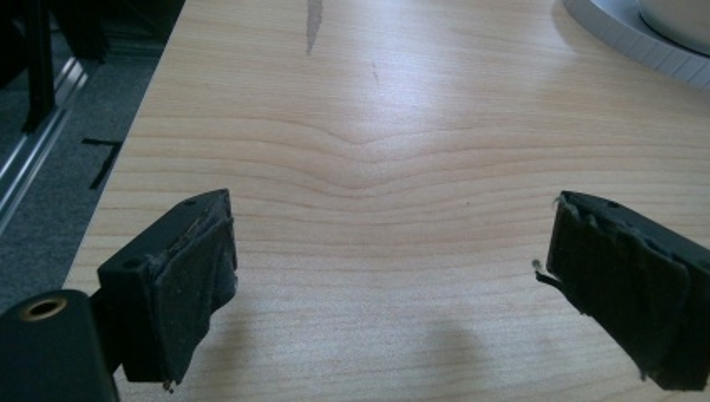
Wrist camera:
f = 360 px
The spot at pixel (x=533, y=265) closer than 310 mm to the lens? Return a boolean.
True

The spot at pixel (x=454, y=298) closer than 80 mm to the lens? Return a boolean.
False

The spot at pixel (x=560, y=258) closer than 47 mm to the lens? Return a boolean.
False

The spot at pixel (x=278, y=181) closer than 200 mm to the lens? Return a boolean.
True

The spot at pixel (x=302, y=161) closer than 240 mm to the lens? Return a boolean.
True

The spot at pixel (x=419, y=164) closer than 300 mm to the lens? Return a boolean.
True

